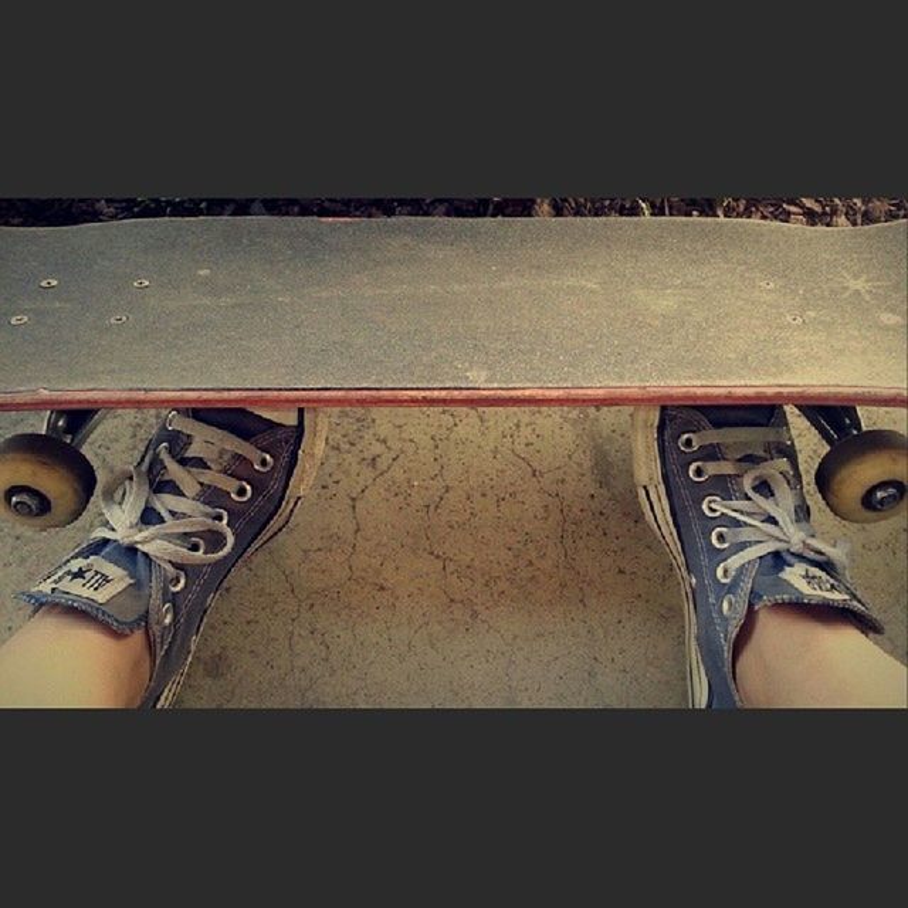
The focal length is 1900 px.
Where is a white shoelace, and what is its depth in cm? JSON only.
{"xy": [173, 505], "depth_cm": 101.8}
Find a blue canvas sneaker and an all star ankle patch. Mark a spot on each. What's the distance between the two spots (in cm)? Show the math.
Blue canvas sneaker: at (186, 528), depth ≈ 100.9 cm
All star ankle patch: at (87, 579), depth ≈ 95.8 cm
Difference across the image ≈ 4.9 cm
Depth difference = 100.9 - 95.8 = 5.1 cm
Total distance = sqrt(difference across the image^2 + depth difference^2) = sqrt(4.9^2 + 5.1^2) = 7.1 cm
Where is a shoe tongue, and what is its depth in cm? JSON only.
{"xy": [805, 586], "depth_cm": 94.8}
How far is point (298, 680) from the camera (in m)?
1.05
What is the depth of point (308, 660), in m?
1.05
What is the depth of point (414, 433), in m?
1.14
